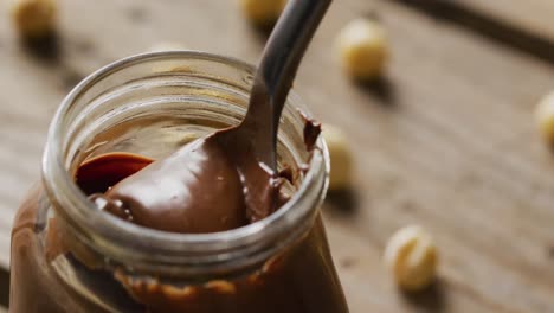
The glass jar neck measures 0.052 m across.
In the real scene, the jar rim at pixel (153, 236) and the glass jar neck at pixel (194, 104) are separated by 0.043 m, point to point.
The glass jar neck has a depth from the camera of 0.300 m.
